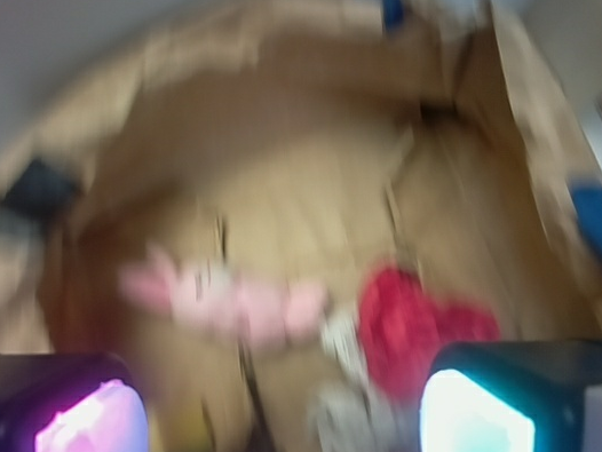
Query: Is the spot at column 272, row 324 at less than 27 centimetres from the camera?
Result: Yes.
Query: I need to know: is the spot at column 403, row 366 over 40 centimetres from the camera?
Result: No.
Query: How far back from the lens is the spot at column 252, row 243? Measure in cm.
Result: Around 22.7 centimetres.
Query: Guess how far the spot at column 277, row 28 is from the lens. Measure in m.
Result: Around 0.158 metres.
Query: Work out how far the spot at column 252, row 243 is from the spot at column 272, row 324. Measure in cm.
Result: Around 6.1 centimetres.
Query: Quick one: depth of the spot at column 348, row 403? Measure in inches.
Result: Around 6.9 inches.
